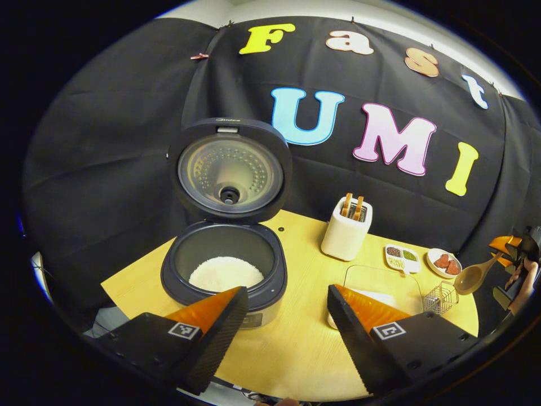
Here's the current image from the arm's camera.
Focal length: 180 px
The nearer to the camera, of the white toaster near 346,232 and the rice cooker near 221,282, is the rice cooker.
In this image, the depth of the point at 273,189 is roughly 35.1 centimeters.
In this image, the depth of the seasoning tray near 400,257 is roughly 50.6 centimeters.
For the point at 255,244 versus the point at 329,240, closer to the camera is the point at 255,244.
